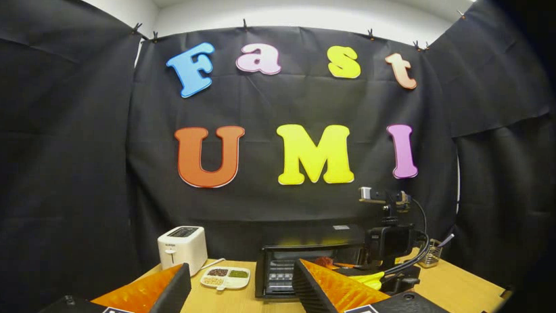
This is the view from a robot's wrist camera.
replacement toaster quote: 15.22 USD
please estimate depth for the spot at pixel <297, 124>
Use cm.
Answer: 95.8 centimetres
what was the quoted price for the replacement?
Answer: 15.22 USD
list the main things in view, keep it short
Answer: white toaster, divided tray, black oven, hanging letters, black curtains, gripper fingers
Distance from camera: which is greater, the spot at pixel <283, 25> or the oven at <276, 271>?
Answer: The spot at pixel <283, 25>
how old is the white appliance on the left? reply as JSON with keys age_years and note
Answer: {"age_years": null, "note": "can't tell the age from the photo"}
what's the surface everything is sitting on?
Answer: It's a light wood-coloured tabletop.
